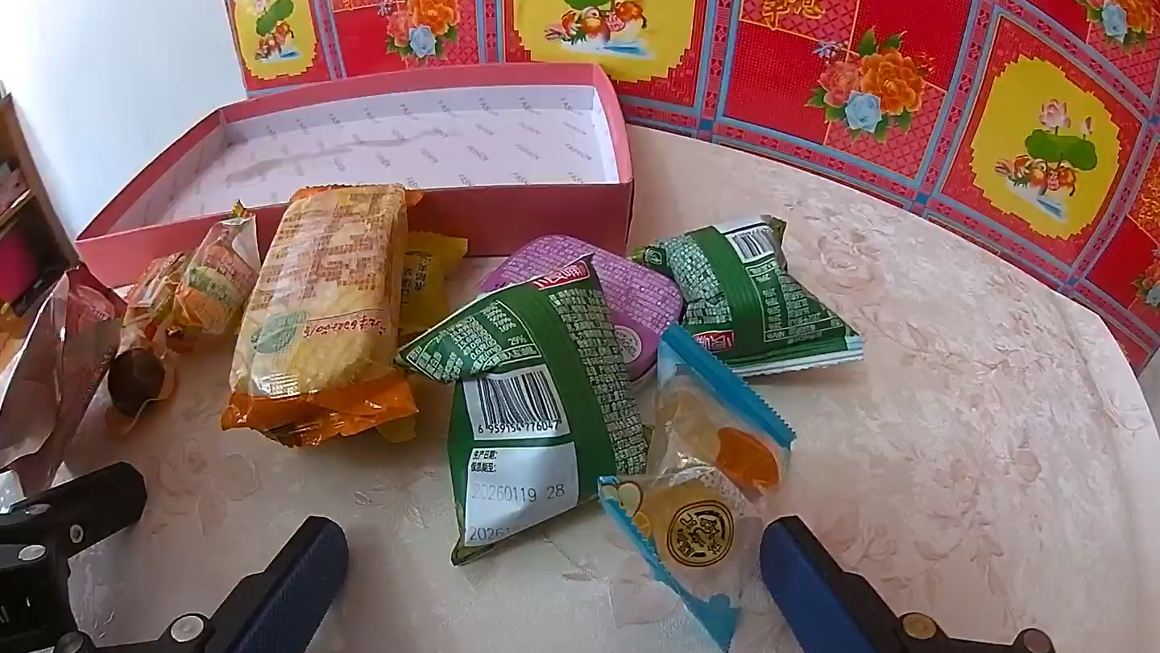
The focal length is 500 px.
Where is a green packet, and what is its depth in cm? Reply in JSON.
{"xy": [543, 407], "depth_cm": 9.9}
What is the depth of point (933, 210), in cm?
23.3
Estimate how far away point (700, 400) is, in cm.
11.8
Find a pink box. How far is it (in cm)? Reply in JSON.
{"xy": [515, 152], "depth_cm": 24.1}
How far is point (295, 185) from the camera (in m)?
0.227
